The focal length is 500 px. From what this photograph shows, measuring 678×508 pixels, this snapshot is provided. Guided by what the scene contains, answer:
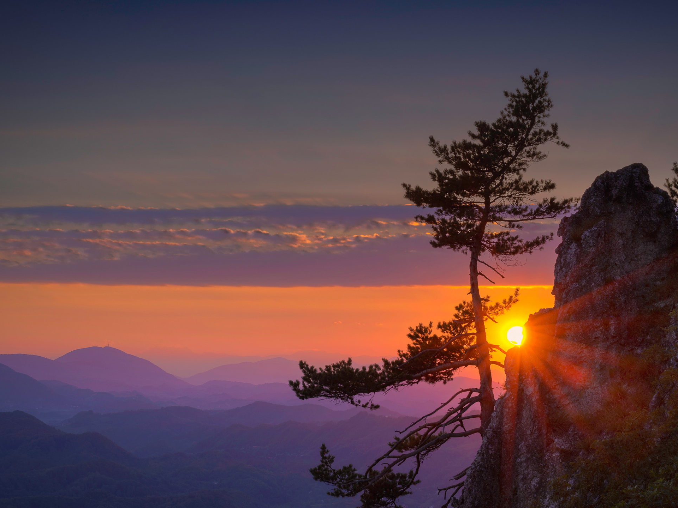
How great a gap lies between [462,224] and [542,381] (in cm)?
1080

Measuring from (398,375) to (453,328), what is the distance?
491 centimetres

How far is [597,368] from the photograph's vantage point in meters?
21.8

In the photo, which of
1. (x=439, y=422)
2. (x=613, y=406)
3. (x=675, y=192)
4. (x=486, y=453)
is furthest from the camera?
(x=675, y=192)

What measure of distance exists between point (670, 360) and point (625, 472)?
676 centimetres

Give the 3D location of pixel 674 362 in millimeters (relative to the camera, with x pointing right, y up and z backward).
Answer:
(13744, -4432, -19400)

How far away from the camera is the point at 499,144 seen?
30.2m

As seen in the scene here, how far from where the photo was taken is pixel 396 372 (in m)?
30.0

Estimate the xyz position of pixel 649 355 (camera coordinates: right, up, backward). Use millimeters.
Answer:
(12938, -4204, -19754)

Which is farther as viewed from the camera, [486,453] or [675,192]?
[675,192]

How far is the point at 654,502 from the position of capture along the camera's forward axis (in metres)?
12.2

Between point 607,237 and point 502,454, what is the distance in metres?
11.9

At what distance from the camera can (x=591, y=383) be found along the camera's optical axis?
21601 millimetres

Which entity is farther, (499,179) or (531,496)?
(499,179)

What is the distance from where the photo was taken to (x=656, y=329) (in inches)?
838

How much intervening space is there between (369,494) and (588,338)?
16.2m

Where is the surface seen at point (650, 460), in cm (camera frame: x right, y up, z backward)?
(994, -657, -1512)

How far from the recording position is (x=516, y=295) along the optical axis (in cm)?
3091

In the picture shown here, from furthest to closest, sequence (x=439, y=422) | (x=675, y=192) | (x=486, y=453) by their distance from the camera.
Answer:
1. (x=675, y=192)
2. (x=439, y=422)
3. (x=486, y=453)

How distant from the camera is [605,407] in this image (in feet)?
67.2

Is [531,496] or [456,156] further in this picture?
[456,156]

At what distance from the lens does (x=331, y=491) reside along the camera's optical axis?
31.2 m

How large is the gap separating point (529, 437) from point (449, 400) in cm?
708
